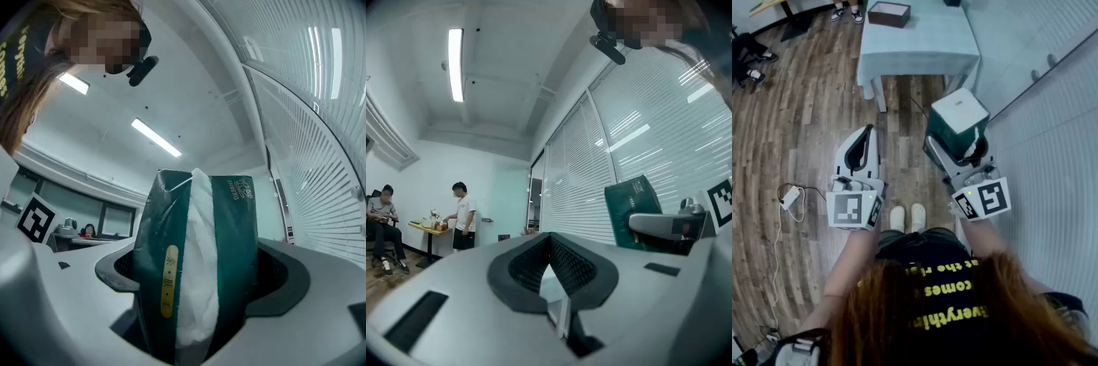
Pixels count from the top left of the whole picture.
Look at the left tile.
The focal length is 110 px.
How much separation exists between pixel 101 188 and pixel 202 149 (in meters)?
2.963

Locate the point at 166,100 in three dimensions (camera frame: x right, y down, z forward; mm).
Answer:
(-377, -1708, 1931)

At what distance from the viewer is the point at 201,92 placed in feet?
5.743

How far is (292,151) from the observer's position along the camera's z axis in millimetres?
570

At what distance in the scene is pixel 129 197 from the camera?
2808 mm

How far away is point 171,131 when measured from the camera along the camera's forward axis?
8.573 ft

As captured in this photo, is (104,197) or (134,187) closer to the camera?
(104,197)

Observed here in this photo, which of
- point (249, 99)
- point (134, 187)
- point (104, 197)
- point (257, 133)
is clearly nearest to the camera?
point (249, 99)

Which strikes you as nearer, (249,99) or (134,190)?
(249,99)

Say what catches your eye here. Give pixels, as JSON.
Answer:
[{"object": "packet", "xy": [229, 242]}]

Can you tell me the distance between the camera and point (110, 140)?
2.596 metres

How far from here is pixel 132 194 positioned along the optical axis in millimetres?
2645

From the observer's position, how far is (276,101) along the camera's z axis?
0.468 metres

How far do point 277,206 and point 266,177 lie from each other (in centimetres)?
67.3

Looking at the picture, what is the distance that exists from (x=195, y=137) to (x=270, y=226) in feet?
8.965

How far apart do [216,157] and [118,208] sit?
327.9cm

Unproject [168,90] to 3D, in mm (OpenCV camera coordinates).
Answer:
(-325, -1804, 1757)

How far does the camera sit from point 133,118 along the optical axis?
2.217m
